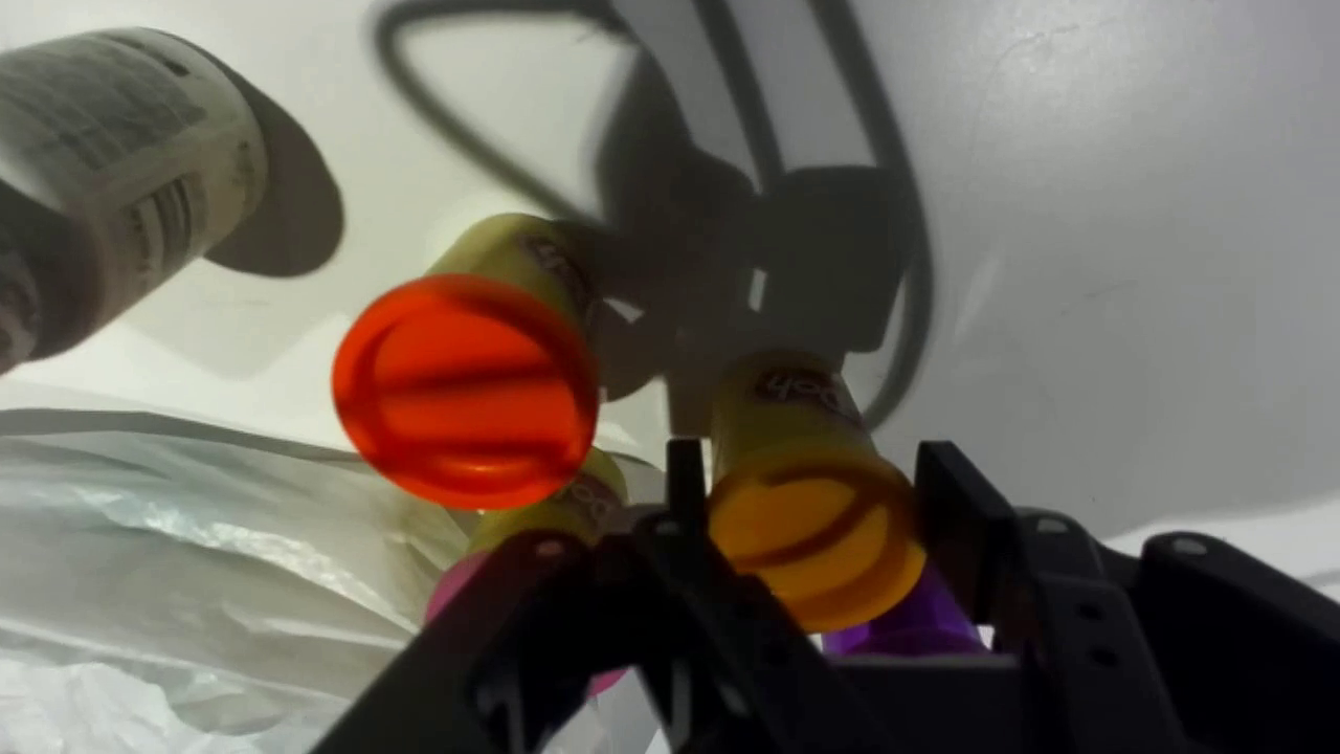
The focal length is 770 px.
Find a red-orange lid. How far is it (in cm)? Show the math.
Position in the image: (465, 389)
Endpoints: (348, 332), (586, 451)
Size in pixels = sqrt((586 - 348)**2 + (451 - 332)**2) = 266 px
True size ~ 5.0 cm
Distance from the camera = focal length * true size / size in pixels = 770 * 5.0 / 266 = 14.5 cm
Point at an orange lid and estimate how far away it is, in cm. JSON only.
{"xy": [817, 544], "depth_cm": 16.3}
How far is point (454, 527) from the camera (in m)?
0.23
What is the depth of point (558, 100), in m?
0.17
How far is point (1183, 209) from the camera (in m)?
0.18
